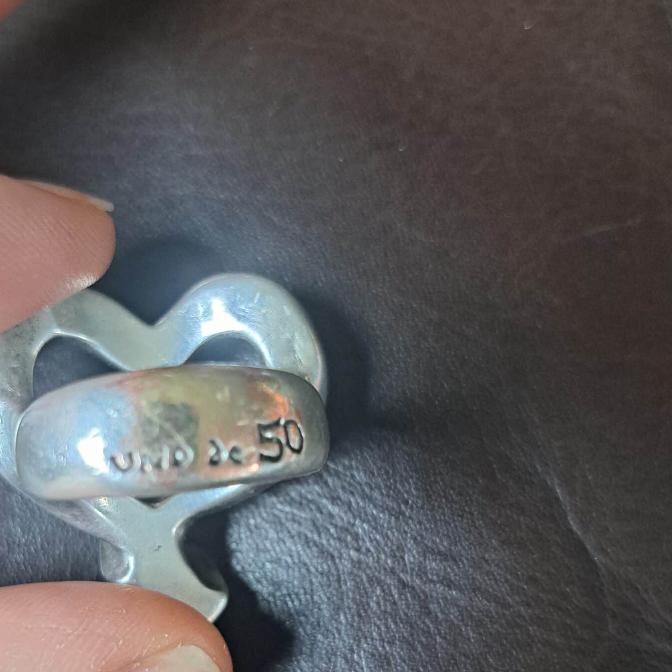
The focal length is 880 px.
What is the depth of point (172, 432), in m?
0.060
